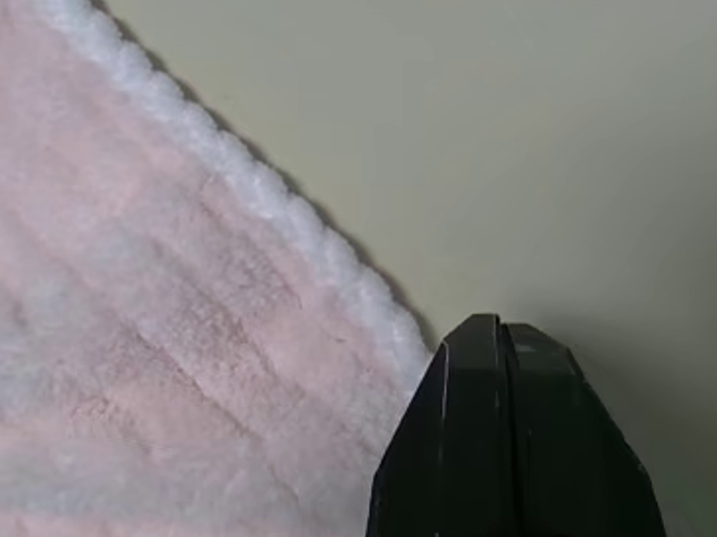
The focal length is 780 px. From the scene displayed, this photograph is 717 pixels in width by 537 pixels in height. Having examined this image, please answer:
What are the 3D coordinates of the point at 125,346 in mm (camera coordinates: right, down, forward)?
(-47, 16, 163)

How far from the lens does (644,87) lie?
0.161m

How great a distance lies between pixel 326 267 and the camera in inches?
6.25

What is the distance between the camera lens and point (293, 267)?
0.160m

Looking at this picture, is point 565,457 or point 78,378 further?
point 78,378

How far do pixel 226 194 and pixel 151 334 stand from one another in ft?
0.106

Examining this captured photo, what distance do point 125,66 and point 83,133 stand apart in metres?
0.017

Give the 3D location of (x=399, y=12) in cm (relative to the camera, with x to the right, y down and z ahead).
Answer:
(0.9, -5.5, 16.9)

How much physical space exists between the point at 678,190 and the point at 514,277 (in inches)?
1.52

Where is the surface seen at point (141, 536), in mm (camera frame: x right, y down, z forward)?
(-43, 54, 158)

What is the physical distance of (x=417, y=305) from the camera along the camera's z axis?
6.24 inches

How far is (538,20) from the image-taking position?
166mm

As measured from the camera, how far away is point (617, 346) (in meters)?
0.154

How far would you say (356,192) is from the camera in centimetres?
16.3

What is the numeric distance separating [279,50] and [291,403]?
0.246 feet

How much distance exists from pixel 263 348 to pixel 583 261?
0.067 meters

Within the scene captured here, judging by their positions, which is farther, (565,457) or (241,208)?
(241,208)

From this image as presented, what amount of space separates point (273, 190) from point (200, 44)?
3.8cm

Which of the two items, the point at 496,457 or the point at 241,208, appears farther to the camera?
the point at 241,208

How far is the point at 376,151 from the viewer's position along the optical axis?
0.165 metres

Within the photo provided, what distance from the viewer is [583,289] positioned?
156 mm
